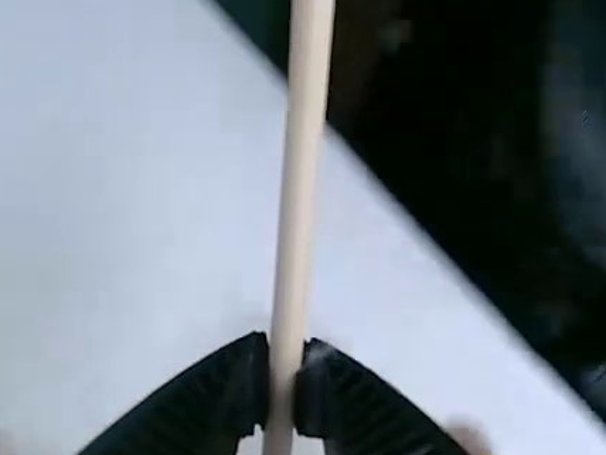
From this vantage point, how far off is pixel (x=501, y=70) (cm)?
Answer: 67.8cm
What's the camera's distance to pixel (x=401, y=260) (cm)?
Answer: 49.6cm
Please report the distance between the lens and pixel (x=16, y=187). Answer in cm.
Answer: 42.1cm
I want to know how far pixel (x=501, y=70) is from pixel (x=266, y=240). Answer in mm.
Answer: 362mm
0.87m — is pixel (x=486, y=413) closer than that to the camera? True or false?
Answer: true
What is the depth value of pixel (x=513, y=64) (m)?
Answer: 0.662m
